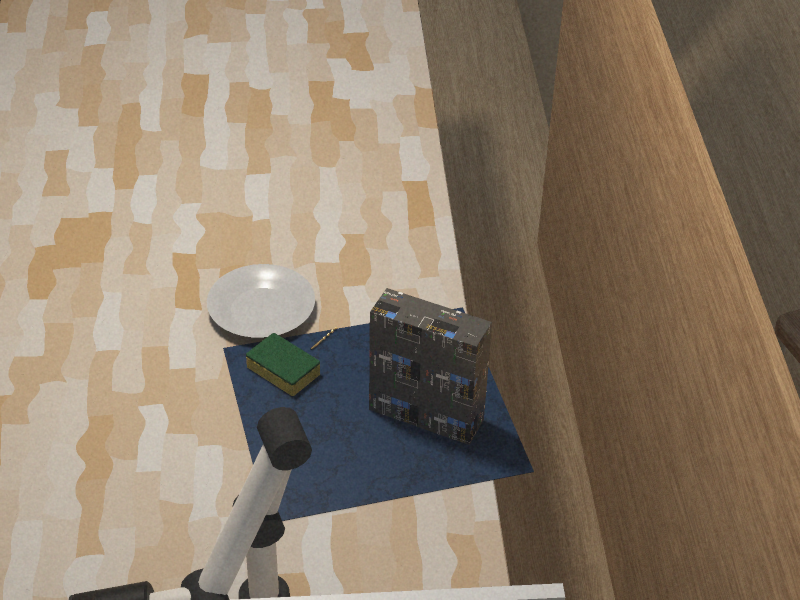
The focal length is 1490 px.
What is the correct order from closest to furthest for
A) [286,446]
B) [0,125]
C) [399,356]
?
[286,446]
[399,356]
[0,125]

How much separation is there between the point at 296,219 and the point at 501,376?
3.412 feet

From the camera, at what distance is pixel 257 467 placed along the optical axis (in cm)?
185.5

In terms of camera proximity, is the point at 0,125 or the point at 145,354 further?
the point at 0,125

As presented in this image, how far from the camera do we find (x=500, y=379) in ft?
11.736

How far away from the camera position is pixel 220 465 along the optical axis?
2266 millimetres

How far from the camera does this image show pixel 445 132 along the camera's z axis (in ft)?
14.118

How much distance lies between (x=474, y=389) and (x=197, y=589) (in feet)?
1.803

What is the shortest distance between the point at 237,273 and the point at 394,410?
0.416m

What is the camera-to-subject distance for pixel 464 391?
223.0 centimetres

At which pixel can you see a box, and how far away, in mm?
[428,365], 2228 mm

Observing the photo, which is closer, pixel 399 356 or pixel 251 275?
pixel 399 356

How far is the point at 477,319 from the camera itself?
7.220ft

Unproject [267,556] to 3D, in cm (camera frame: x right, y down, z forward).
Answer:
(-17.6, 34.0, 197.2)

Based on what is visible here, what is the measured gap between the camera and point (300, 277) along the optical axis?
254.9 centimetres

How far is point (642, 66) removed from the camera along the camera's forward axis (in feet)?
8.861

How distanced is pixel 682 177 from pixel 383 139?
667mm

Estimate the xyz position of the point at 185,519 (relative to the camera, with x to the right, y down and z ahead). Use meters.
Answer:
(-0.316, 0.323, 2.189)
